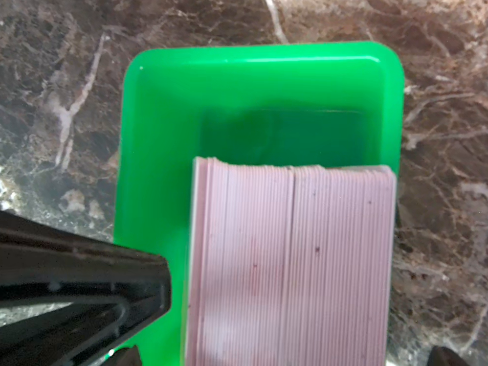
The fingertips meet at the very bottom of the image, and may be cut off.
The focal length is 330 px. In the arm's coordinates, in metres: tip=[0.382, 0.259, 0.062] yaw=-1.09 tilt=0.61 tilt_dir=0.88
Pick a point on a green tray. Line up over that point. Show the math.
Green tray: pixel (292, 104)
Going straight down, the gripper lands at: (281, 363)
Gap right in the image ≈ -0.005 m (measured in the arm's xy plane; from this camera angle, the point appears right of the landing spot)
Gap up in the image ≈ 0.081 m
Image right, in the arm's axes = (cos(yaw), sin(yaw)) = (cos(-1.09), sin(-1.09)) = (0.462, -0.887)
Image up, in the arm's axes = (-sin(yaw), cos(yaw)) = (0.887, 0.462)
Move = gap right * image right + gap up * image up = -0.005 * (0.462, -0.887) + 0.081 * (0.887, 0.462) = (0.070, 0.042) m
Goal = tip + move = (0.382, 0.259) + (0.070, 0.042) = (0.452, 0.301) m
Distance to move = sqrt(0.070^2 + 0.042^2) = 0.082 m
Lined up to begin with (within 0.02 m)? 0.082 >= 0.02, so no
